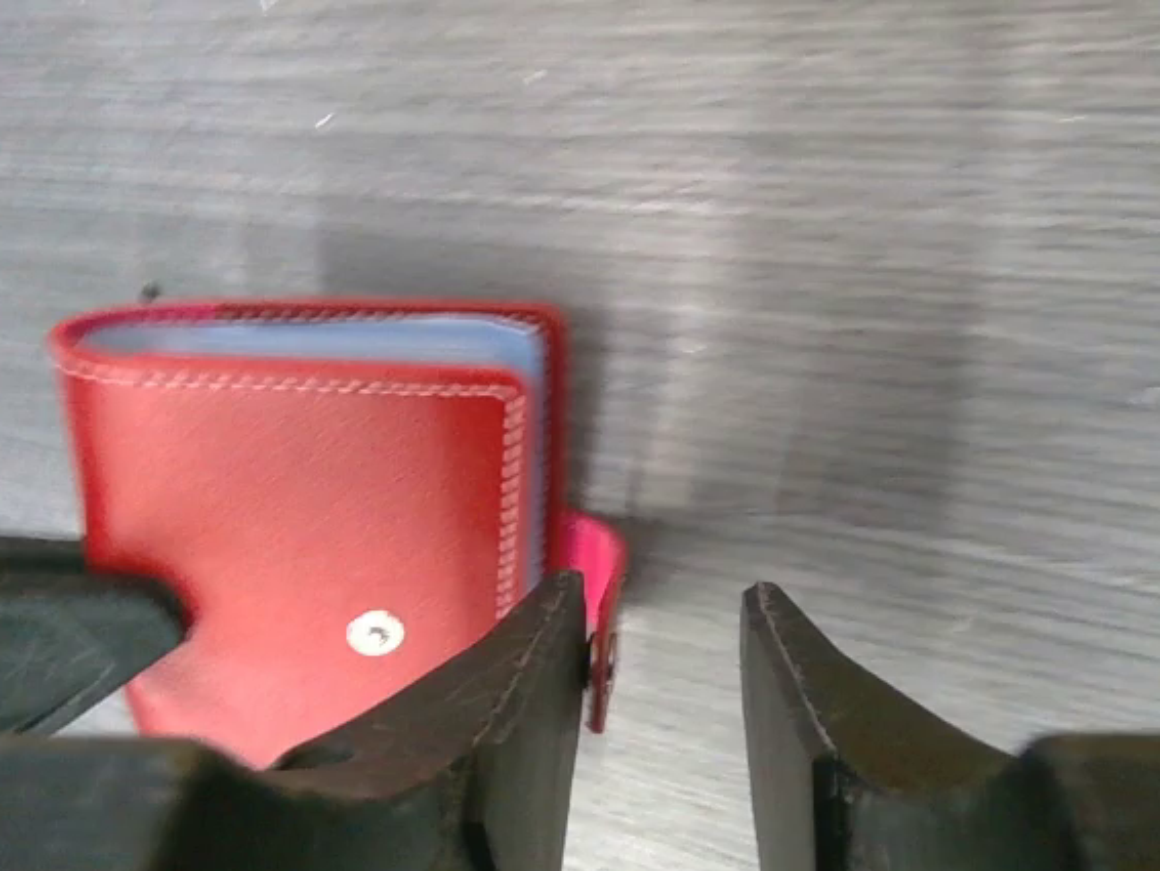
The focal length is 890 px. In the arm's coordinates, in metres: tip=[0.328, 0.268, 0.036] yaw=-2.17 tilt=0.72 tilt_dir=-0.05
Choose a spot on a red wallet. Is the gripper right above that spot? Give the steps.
Red wallet: at (308, 486)
Where the gripper would land: (710, 555)
Offset right in the picture ≈ -0.052 m
Offset up in the picture ≈ 0.019 m
Picture right, in the arm's axes = (cos(yaw), sin(yaw)) = (cos(-2.17), sin(-2.17)) = (-0.564, -0.826)
Picture up, in the arm's axes = (-sin(yaw), cos(yaw)) = (0.826, -0.564)
Move = offset right × picture right + offset up × picture up = -0.052 × (-0.564, -0.826) + 0.019 × (0.826, -0.564) = (0.045, 0.032) m
New position = tip + move = (0.328, 0.268) + (0.045, 0.032) = (0.373, 0.300) m
Length of the move = √(0.045² + 0.032²) = 0.055 m
Lined up (within 0.02 m)? 0.055 ≥ 0.02, so no
